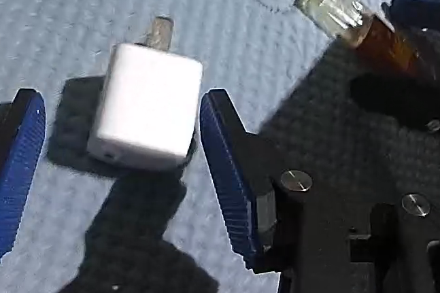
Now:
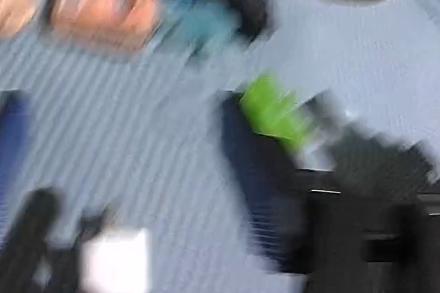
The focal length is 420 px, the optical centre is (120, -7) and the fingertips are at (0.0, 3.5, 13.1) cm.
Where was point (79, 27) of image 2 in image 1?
out of view
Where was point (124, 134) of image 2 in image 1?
out of view
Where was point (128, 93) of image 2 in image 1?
out of view
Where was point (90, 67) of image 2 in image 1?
out of view
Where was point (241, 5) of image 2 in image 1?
out of view
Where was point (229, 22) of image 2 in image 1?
out of view
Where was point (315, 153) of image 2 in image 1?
out of view
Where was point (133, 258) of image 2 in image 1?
[183, 85]
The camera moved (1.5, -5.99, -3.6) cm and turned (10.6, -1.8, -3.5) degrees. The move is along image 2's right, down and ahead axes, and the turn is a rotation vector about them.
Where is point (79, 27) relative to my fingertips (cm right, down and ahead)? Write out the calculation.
Same point in image 1: out of view, so can't triangulate
Estimated depth ~ 22.7 cm
Right of the camera = (x - centre x) * depth / focal length = (79 - 120) * 22.7 / 420 = -2.2 cm
Down from the camera = (y - centre y) * depth / focal length = (27 - (-7)) * 22.7 / 420 = 1.8 cm
Offset = (right, down, depth) - fingertips = (-2.2, 1.8, 22.7) - (0.0, 3.5, 13.1) = (-2.2, -1.7, 9.6) cm
If I closed now, would that point be between the fingertips? no
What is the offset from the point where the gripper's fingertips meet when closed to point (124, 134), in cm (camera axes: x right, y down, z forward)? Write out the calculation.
Same point in image 1: out of view, so can't triangulate
Estimated depth ~ 20.4 cm
Right of the camera ~ 0.2 cm
Down from the camera ~ 7.2 cm
Offset = (right, down, depth) - fingertips = (0.2, 7.2, 20.4) - (0.0, 3.5, 13.1) = (0.2, 3.7, 7.3) cm
If I closed now, would that point be between the fingertips? no
